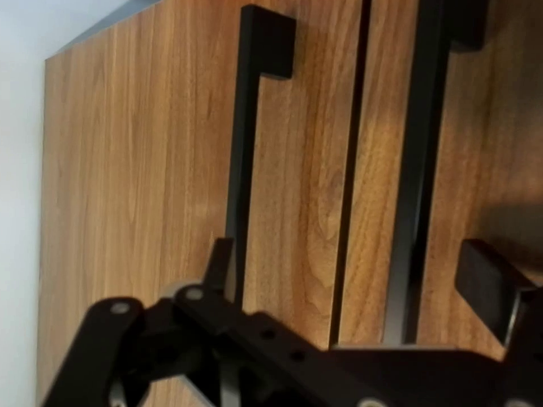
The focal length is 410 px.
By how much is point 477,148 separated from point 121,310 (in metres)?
0.141

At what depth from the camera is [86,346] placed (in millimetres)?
92

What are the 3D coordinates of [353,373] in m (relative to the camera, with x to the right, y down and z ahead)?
(0.017, 0.036, 0.087)

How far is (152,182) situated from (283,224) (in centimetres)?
17.7

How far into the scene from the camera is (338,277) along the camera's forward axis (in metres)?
0.215

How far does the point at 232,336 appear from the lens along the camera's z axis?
0.090 m

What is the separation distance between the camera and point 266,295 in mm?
252

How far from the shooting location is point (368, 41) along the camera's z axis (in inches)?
7.87

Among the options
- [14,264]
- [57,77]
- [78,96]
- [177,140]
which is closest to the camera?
[177,140]

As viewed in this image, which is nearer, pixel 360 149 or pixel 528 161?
pixel 528 161

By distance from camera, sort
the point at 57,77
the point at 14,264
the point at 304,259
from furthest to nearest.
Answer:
the point at 14,264 → the point at 57,77 → the point at 304,259

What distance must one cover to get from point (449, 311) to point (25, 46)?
2.320 ft

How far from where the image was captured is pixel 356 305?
20.3cm

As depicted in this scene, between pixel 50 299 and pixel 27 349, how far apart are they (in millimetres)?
133

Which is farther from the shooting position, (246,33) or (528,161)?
(246,33)

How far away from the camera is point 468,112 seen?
16.6 cm

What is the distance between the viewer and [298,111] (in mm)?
233

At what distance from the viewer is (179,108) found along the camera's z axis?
336 millimetres

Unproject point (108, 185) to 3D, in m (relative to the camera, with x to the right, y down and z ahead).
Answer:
(-0.178, -0.019, 0.450)

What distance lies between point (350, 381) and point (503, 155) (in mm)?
120

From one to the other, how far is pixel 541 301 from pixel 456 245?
5.9 cm

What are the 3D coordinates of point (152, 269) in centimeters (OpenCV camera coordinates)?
(-10.8, 6.0, 37.4)
